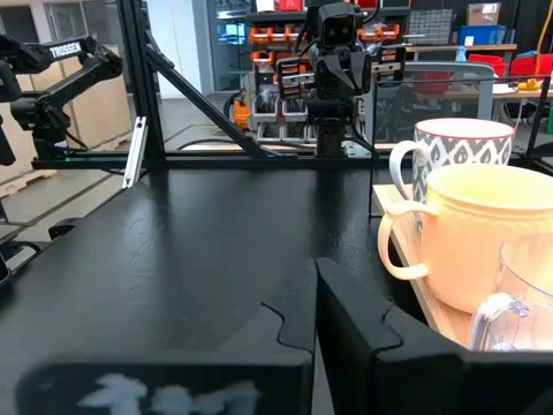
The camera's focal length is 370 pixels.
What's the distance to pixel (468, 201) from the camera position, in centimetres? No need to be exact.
23cm.

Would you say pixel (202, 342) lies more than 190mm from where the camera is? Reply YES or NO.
YES.

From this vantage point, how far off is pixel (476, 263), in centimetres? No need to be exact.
23cm.

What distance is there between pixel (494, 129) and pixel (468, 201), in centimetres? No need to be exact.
14cm.

